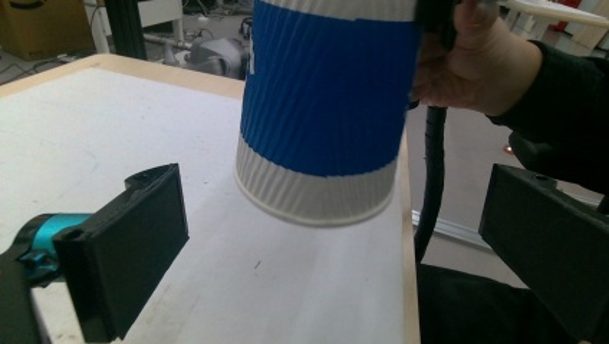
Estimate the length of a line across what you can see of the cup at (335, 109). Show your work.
Physical span ~ 6.2 cm
Opposite edges: (245, 99), (406, 118)
Apparent span = sqrt((406 - 245)**2 + (118 - 99)**2) = 162 px
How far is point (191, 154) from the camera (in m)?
0.348
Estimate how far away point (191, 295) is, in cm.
21.5
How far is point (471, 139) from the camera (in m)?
1.958
